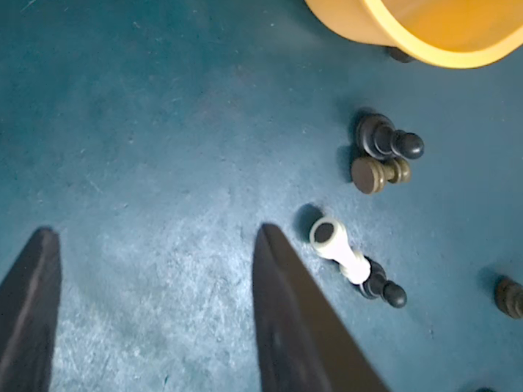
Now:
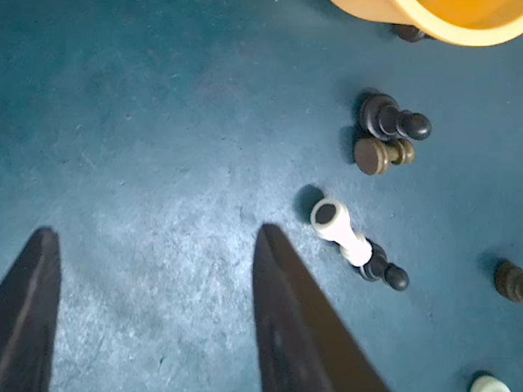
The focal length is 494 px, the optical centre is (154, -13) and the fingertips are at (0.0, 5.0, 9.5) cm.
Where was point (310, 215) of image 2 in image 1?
[309, 234]
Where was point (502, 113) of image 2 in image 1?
[496, 131]
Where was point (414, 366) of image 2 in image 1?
[417, 383]
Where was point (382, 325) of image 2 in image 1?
[384, 342]
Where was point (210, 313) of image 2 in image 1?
[213, 332]
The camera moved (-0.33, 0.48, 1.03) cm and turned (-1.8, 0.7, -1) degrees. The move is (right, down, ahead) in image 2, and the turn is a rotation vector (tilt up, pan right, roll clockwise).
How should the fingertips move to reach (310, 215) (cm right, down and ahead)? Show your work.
In image 1: (309, 234)
Lens distortion: small
Without the rotation = (309, 234) rotated by (1.8, -0.7, 1) degrees = (296, 217)
Parallax in x = 296 - 310 = -14 px
Pixels from centre = 296 - 154 = 142 px
Depth = (focal length * move right - pixels from centre * move ahead) / parallax = (494 * (-0.33) - 142 * 1.03) / (-14) = (-163.02 - 146.26) / (-14) = -309.28 / (-14) = 22.1 cm
Right of the camera ≈ 7.0 cm
Down from the camera ≈ 9.6 cm
Offset = (right, down, depth) - fingertips = (7.0, 9.6, 22.1) - (0.0, 5.0, 9.5) = (7.0, 4.6, 12.6) cm
Would the fingertips close on that exact spot? no
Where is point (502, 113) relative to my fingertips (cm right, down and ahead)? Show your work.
In image 1: (496, 131)
Lens distortion: small
Without the rotation = (496, 131) rotated by (1.8, -0.7, 1) degrees = (482, 119)
Parallax in x = 482 - 502 = -20 px
Pixels from centre = 482 - 154 = 328 px
Depth = (focal length * move right - pixels from centre * move ahead) / parallax = (494 * (-0.33) - 328 * 1.03) / (-20) = (-163.02 - 337.84) / (-20) = -500.86 / (-20) = 25.0 cm
Right of the camera ≈ 17.6 cm
Down from the camera ≈ 6.0 cm
Offset = (right, down, depth) - fingertips = (17.6, 6.0, 25.0) - (0.0, 5.0, 9.5) = (17.6, 1.0, 15.5) cm
Would the fingertips close on that exact spot? no
